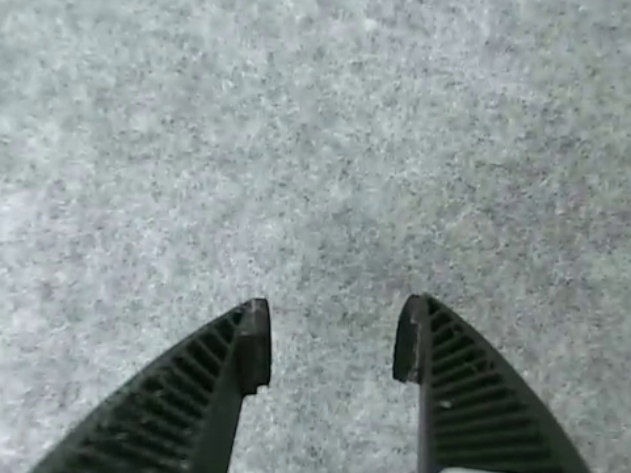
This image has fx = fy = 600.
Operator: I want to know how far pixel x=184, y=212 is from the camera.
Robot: about 15.4 centimeters
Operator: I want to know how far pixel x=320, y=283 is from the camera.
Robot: about 15.9 centimeters
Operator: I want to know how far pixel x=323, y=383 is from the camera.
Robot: about 16.0 centimeters
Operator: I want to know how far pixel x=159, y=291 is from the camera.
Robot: about 15.6 centimeters
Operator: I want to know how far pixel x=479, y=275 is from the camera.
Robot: about 16.2 centimeters
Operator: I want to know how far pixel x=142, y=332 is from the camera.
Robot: about 15.7 centimeters
